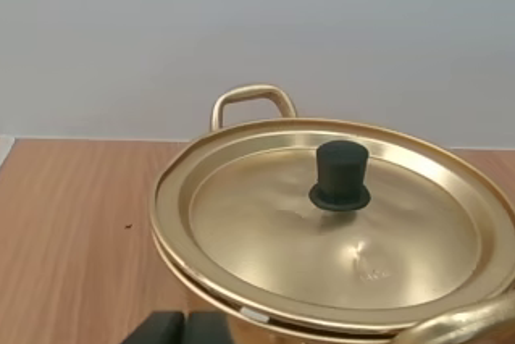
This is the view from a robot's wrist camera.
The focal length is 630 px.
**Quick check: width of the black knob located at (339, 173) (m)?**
About 0.021 metres across.

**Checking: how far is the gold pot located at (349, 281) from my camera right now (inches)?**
The camera is 9.7 inches from the gold pot located at (349, 281).

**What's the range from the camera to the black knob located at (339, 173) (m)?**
I'd estimate 0.275 metres.

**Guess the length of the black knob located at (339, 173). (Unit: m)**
Around 0.033 metres long.

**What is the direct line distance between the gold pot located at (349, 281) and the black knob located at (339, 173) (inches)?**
My estimate is 2.0 inches.

